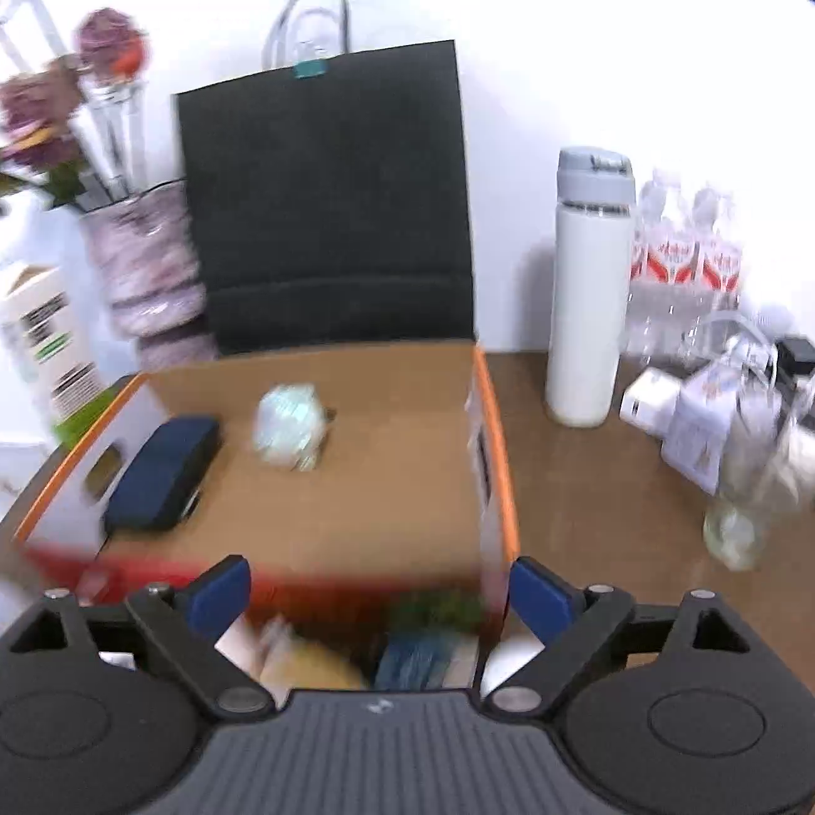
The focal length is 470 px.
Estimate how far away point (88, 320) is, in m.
0.57
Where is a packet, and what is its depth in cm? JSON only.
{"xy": [289, 427], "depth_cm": 35.1}
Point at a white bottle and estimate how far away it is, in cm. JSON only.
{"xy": [589, 281], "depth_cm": 31.0}
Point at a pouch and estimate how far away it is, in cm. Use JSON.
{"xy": [164, 473], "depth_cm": 35.0}
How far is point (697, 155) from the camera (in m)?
0.32
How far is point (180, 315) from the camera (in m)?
0.43
